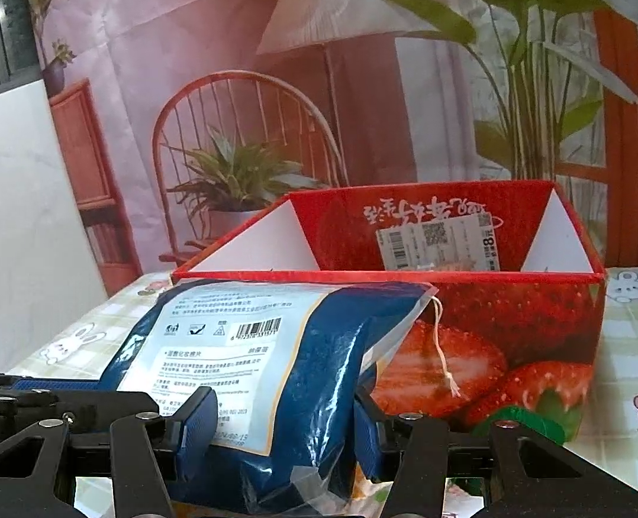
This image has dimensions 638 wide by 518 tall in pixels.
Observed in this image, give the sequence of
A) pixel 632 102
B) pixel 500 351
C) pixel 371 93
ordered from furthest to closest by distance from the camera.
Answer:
pixel 371 93 → pixel 632 102 → pixel 500 351

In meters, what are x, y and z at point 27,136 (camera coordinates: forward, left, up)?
(0.989, 0.785, 0.355)

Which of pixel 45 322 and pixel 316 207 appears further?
pixel 45 322

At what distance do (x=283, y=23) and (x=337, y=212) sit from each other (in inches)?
13.23

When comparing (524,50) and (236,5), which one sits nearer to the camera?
(524,50)

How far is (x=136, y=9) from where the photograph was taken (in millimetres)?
704

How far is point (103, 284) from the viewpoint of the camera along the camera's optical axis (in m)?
1.102

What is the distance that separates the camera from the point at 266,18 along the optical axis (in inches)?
24.31

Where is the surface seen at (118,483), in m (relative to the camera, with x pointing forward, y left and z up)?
(0.061, 0.033, -0.037)

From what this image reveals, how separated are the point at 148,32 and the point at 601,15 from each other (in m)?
0.748

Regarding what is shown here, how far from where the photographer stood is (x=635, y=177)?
0.477m

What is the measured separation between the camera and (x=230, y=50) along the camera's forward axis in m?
0.668

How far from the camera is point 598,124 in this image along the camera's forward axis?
1.570ft

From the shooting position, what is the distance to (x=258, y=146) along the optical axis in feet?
2.378

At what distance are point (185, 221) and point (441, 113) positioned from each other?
54.2 centimetres

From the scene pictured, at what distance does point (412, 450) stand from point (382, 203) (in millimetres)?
414

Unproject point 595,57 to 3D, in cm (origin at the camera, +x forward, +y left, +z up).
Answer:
(44.6, -35.9, 26.4)

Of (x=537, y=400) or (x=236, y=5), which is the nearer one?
(x=537, y=400)

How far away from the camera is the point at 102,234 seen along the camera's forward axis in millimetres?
1001

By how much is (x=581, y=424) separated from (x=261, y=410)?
0.859ft

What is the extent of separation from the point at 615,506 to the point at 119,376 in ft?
0.604

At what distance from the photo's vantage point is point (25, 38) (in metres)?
1.034

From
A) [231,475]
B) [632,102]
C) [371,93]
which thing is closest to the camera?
[231,475]
